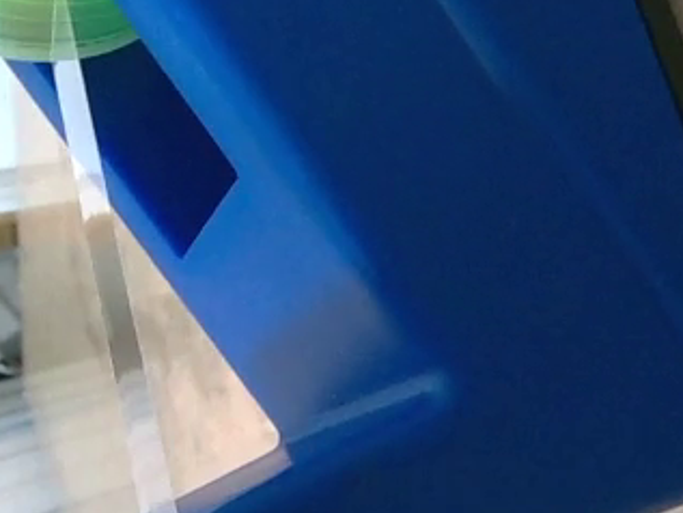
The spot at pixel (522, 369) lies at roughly 3 inches from the camera.
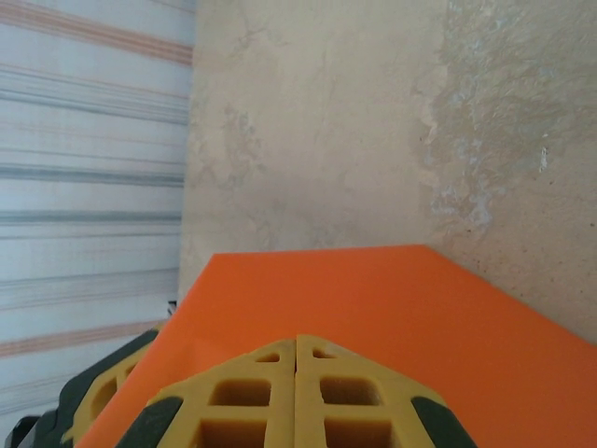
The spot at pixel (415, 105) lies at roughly 10 inches from the camera.
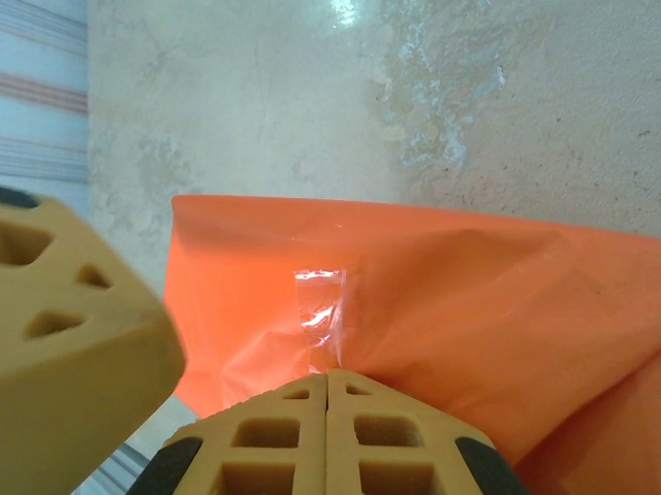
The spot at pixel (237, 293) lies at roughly 4 inches from the camera.
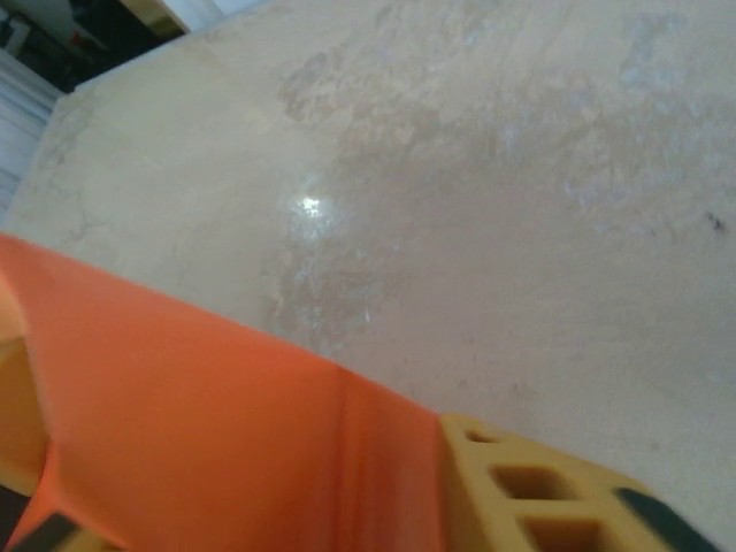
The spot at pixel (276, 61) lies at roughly 17 inches from the camera.
